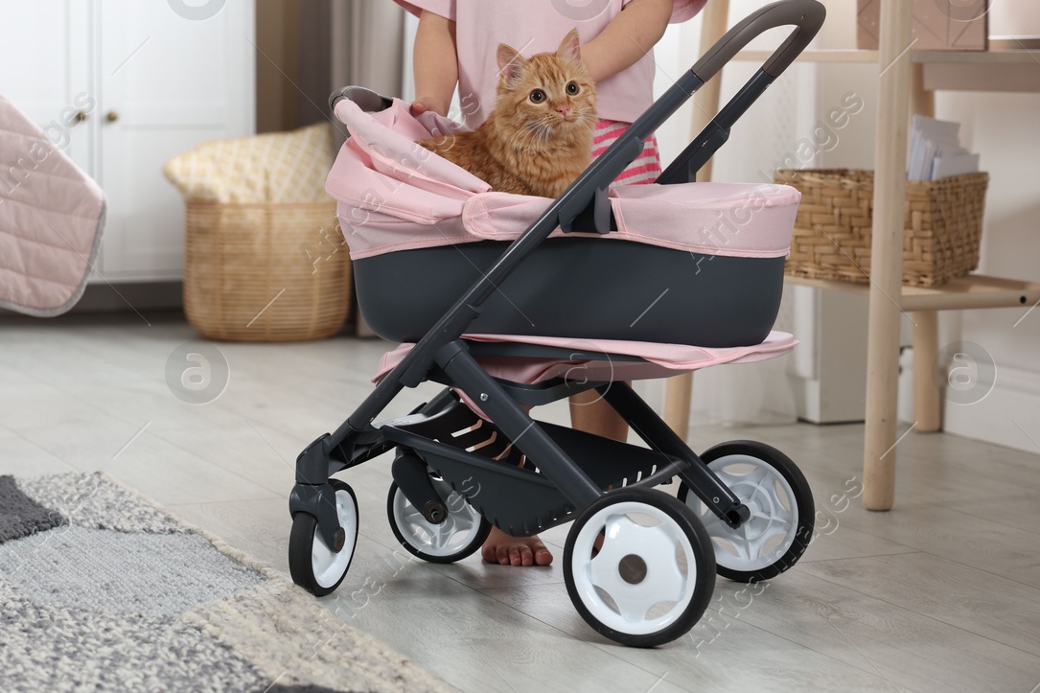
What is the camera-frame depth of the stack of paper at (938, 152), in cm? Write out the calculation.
Opposite edges: (907, 155), (979, 155)
Actual size across the line of sight ≈ 11.7 cm
Size in the image = 979 - 907 = 72 px
Focal length ≈ 1510 px
Depth = focal length × actual size / size in the image = 1510 × 11.7 / 72 = 245.4 cm
